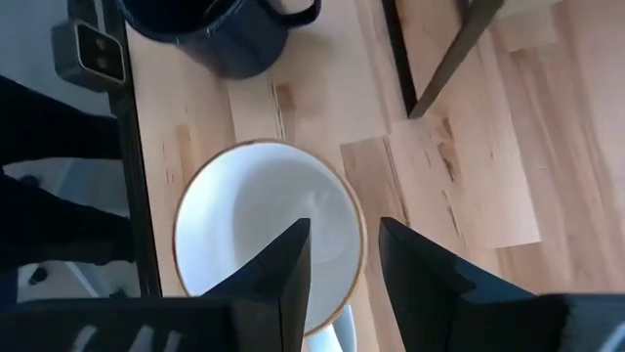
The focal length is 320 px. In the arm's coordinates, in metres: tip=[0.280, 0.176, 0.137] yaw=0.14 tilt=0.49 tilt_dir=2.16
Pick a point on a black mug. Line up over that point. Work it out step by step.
Black mug: pixel (230, 32)
Where the gripper would land: (373, 214)
Gap right in the image ≈ -0.085 m
Gap up in the image ≈ 0.120 m
Image right, in the arm's axes = (cos(yaw), sin(yaw)) = (cos(0.14), sin(0.14)) = (0.990, 0.140)
Image up, in the arm's axes = (-sin(yaw), cos(yaw)) = (-0.140, 0.990)
Move = gap right × image right + gap up × image up = -0.085 × (0.990, 0.140) + 0.120 × (-0.140, 0.990) = (-0.101, 0.107) m
Target = tip + move = (0.280, 0.176) + (-0.101, 0.107) = (0.179, 0.283) m
Length of the move = √((-0.101)² + 0.107²) = 0.147 m
Lined up to begin with (within 0.02 m)? 0.147 ≥ 0.02, so no
